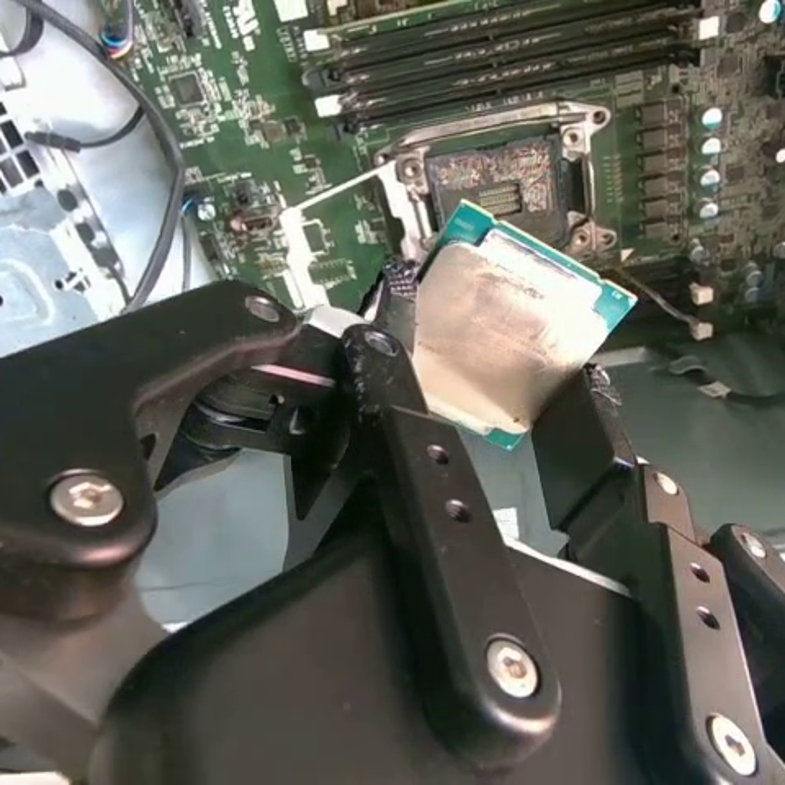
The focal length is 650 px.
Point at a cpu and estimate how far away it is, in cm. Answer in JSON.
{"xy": [514, 337], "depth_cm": 14.4}
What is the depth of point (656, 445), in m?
0.286
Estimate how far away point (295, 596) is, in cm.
6.6
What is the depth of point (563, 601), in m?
0.083
